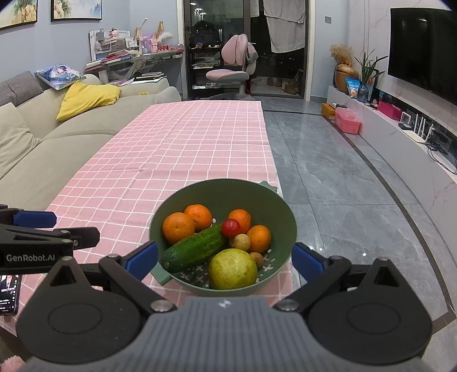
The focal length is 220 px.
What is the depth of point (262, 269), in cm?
30.3
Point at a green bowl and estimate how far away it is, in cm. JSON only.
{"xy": [223, 189], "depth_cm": 35.0}
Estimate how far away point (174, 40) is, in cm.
225.9
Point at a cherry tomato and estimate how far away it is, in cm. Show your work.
Position in the image: (230, 227)
Opposite edges: (230, 218), (230, 238)
Size in the image = 238 − 218 = 20 px
Real size ≈ 2.9 cm
Depth = focal length × real size / size in the image = 220 × 2.9 / 20 = 31.9 cm
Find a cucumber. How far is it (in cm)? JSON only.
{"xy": [194, 249], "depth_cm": 26.2}
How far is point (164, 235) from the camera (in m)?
0.284
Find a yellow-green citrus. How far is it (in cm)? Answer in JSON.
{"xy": [233, 269], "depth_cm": 24.0}
